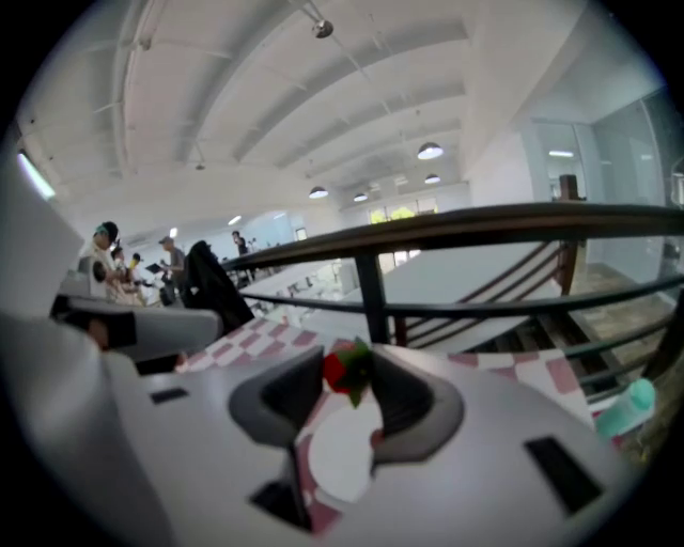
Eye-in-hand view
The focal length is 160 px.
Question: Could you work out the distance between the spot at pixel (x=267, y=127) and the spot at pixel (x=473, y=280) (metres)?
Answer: 4.694 metres.

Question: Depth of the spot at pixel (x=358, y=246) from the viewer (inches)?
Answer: 15.1 inches.

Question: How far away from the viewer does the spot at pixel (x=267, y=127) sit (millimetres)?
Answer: 2670 millimetres.

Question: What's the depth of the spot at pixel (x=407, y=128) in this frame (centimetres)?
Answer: 352.0 centimetres.

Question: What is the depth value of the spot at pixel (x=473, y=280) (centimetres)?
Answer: 145.4 centimetres.

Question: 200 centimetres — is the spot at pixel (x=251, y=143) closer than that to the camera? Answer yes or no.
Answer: No.

